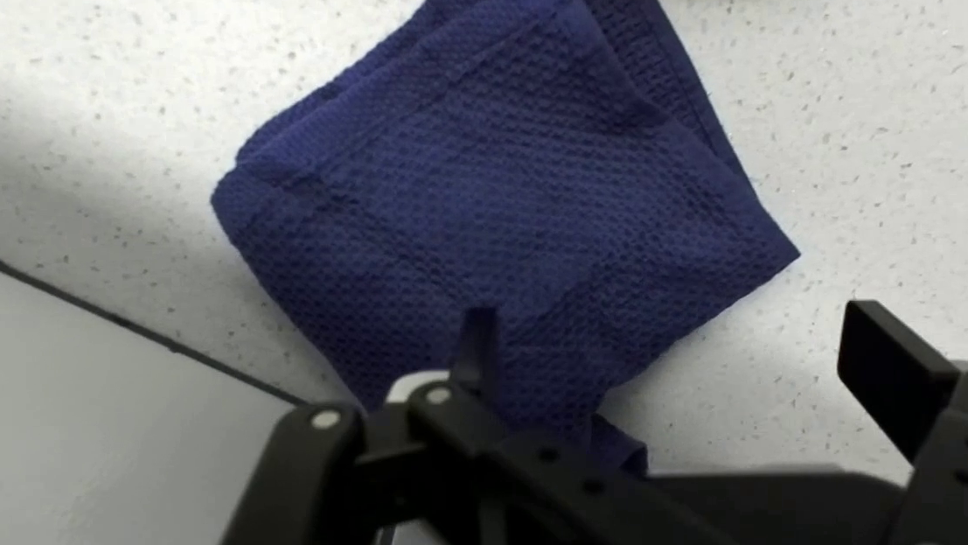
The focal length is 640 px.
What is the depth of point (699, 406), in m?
0.316
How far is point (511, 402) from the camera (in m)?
0.264
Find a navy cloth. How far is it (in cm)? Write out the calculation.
Pixel: (503, 174)
Edge pixels: (345, 381), (706, 98)
Size in pixels = √((706 - 345)² + (381 - 98)²) = 459 px
True size ≈ 18.6 cm
Distance from the camera = focal length × true size / size in pixels = 640 × 18.6 / 459 = 25.9 cm
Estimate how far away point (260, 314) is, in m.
0.288
